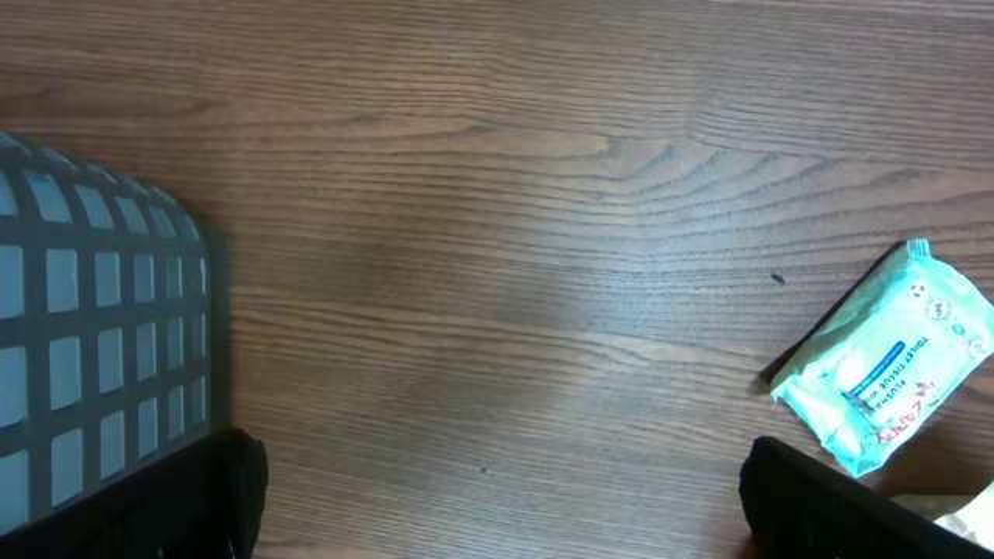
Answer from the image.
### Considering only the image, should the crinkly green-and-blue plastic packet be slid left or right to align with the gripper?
Left

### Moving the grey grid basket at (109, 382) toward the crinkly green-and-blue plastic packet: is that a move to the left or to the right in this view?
Right

